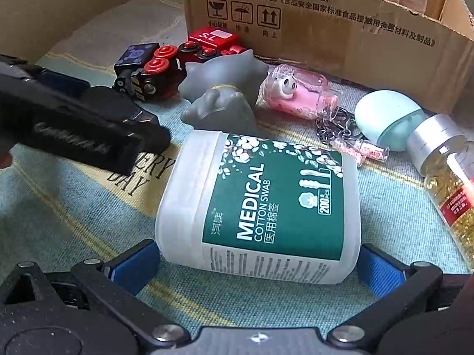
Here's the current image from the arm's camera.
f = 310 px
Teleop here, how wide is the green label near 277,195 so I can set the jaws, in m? 0.054 meters
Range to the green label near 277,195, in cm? 12.3 centimeters
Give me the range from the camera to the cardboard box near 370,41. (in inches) 7.8 inches
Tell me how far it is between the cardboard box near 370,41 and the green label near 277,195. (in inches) 5.9 inches
